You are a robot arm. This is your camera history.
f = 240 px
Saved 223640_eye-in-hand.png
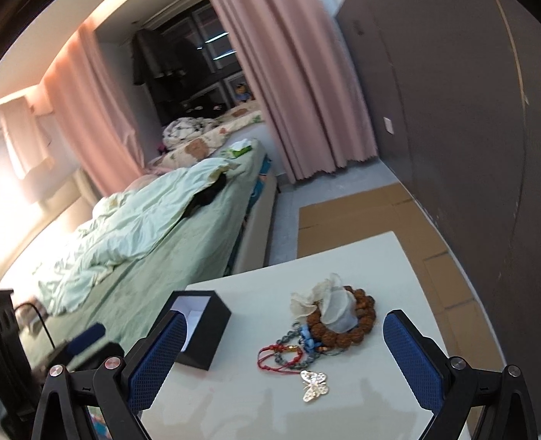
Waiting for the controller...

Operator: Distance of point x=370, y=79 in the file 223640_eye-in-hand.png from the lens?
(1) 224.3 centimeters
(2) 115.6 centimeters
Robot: 2
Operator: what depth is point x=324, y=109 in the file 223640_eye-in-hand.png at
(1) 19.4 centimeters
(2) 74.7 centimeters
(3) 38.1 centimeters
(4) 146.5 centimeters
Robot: 4
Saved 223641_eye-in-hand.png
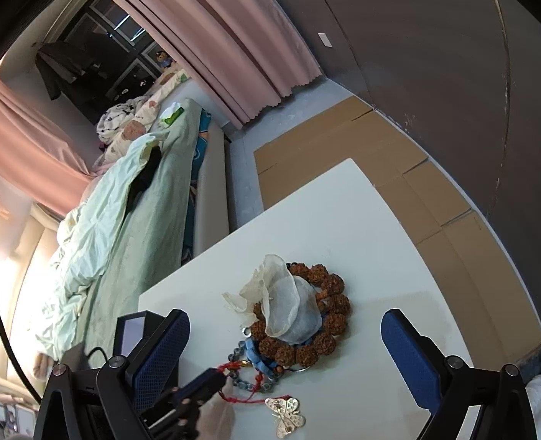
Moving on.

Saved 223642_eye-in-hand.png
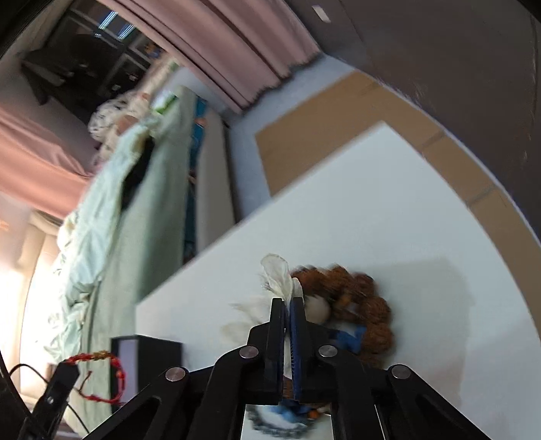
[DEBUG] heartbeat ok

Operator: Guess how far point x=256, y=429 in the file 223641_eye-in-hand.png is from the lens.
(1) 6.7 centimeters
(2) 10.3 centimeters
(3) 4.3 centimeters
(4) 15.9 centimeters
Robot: 4
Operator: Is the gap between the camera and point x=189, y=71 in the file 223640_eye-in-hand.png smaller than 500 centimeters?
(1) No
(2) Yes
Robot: 2
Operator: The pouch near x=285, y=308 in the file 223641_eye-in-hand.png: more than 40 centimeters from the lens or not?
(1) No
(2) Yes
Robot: 1
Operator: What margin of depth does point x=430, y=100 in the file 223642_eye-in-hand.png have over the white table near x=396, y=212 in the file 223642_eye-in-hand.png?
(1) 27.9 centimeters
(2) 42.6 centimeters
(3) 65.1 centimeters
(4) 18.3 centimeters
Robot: 2
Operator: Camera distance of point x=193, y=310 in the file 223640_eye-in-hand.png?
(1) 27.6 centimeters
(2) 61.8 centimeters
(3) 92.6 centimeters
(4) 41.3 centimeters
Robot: 4
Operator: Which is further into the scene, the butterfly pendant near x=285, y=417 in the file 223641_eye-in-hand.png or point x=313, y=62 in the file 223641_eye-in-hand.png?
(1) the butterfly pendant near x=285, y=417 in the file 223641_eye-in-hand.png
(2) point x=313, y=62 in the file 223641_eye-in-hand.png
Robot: 2
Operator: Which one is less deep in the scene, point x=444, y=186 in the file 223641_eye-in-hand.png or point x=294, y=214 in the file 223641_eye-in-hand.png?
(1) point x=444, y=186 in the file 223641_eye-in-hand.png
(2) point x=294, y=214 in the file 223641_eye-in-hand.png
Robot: 2
